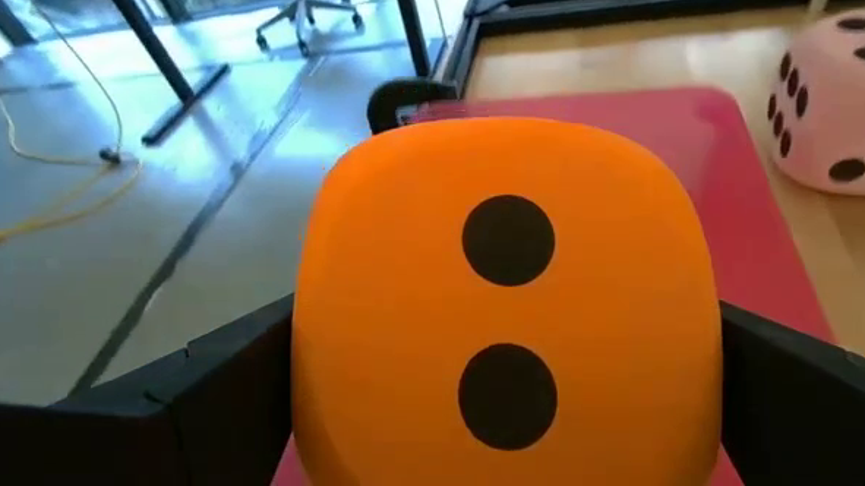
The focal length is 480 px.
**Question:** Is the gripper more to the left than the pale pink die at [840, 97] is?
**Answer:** Yes

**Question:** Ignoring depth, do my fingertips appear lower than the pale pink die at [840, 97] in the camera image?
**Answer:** Yes

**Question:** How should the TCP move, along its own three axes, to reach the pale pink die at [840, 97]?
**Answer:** Right by 18.1 cm, up by 3.8 cm, forward by 14.0 cm

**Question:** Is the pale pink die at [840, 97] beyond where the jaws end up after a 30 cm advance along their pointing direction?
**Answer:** No

